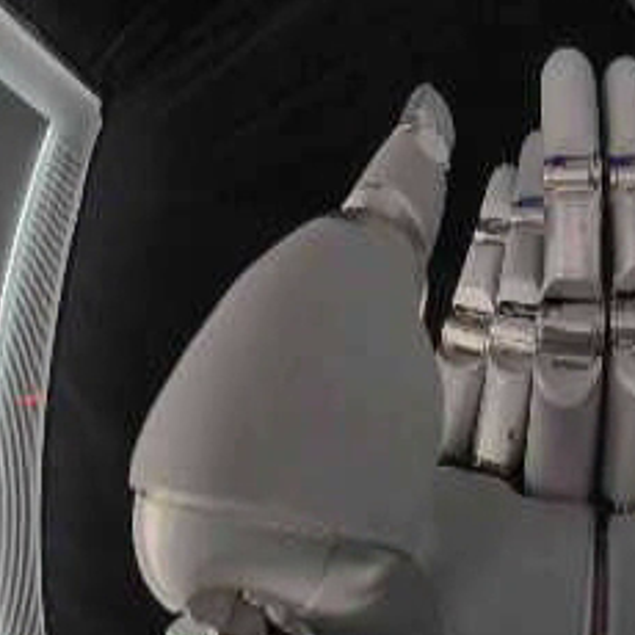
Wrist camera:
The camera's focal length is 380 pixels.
pixel (117, 385) depth value (metres) = 1.21
pixel (561, 1) depth value (metres) = 0.50
pixel (238, 75) depth value (metres) = 1.04
